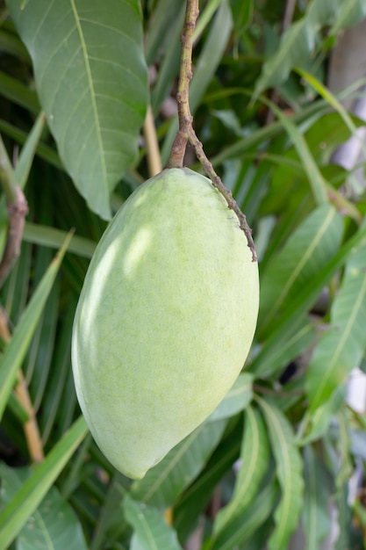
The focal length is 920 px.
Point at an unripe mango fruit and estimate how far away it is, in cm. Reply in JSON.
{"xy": [161, 319], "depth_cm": 35.2}
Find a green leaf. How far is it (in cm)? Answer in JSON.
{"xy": [298, 263], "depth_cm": 63.1}
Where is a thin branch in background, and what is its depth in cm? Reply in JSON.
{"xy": [152, 144], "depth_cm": 67.0}
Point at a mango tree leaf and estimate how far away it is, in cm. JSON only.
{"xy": [245, 473], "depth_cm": 63.8}
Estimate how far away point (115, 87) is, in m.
0.46
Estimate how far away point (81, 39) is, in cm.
44.7
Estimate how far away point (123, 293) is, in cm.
35.7
